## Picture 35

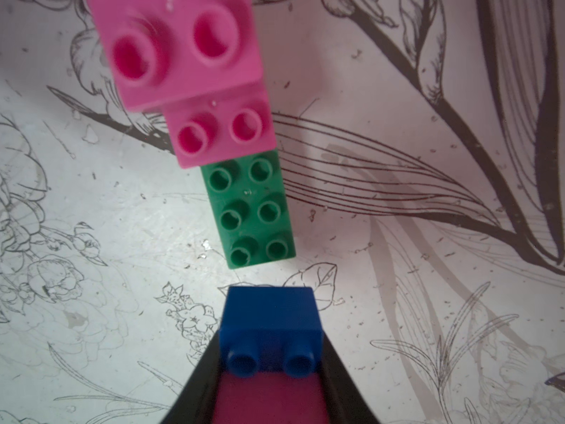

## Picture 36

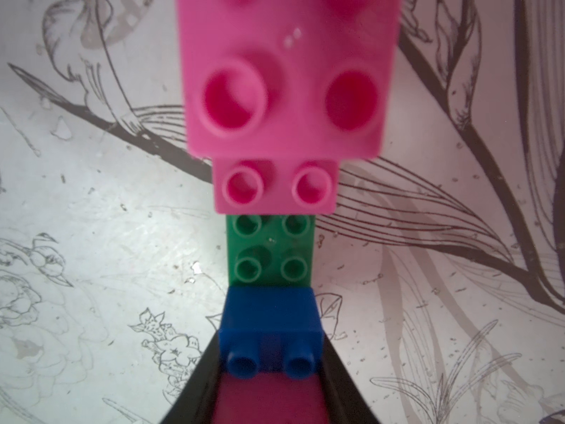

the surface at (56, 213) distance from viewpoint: 9.4 cm
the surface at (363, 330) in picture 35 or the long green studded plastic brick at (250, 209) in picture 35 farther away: the surface at (363, 330) in picture 35
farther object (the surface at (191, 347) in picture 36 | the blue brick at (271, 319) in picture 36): the surface at (191, 347) in picture 36
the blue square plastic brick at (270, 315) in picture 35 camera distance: 7.7 cm
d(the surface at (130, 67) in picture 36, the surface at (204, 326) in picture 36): 10.9 cm
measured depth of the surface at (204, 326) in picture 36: 11.7 cm
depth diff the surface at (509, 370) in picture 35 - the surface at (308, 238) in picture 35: 3.6 cm
